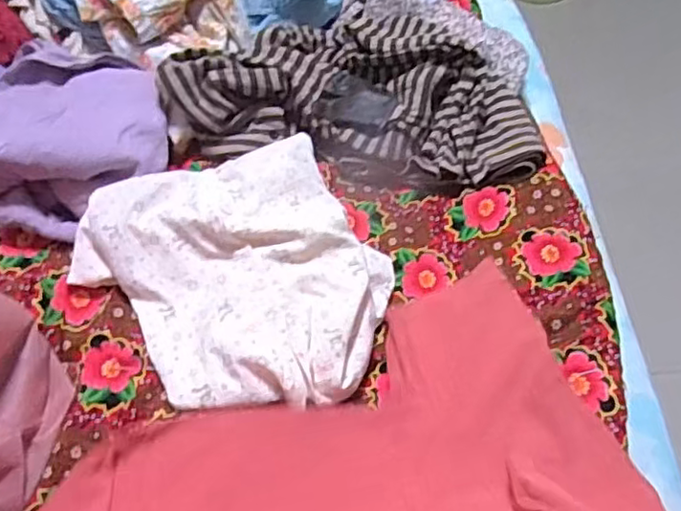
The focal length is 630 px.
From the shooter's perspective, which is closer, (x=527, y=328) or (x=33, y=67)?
(x=527, y=328)

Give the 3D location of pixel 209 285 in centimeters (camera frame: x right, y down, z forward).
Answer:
(-13.3, 3.1, 64.7)

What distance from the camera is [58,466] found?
56.1 centimetres

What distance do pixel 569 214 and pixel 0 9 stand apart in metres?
0.77

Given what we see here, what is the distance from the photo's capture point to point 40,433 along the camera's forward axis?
1.905 feet

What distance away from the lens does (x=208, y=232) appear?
65.3cm

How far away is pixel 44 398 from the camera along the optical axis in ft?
1.98

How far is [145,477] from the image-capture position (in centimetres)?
55.4

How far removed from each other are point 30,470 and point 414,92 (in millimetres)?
578

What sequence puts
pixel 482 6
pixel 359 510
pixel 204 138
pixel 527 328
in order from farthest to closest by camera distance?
pixel 482 6 > pixel 204 138 > pixel 527 328 > pixel 359 510

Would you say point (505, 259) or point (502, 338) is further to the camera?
point (505, 259)

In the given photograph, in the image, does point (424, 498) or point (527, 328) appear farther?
point (527, 328)

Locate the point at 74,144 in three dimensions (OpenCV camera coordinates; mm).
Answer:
(-289, -120, 688)

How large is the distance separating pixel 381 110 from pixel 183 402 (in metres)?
0.42

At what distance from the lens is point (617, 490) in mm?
511

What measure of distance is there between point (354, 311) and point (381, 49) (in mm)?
371

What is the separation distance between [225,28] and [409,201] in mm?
332

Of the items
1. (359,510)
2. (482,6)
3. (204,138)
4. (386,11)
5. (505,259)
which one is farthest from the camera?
(482,6)

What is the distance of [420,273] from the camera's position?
0.72 meters

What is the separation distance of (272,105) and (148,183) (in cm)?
18.8

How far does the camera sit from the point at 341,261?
0.64 m

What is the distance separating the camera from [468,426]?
22.72 inches

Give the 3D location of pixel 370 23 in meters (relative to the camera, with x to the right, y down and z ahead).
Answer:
(0.040, -0.306, 0.837)
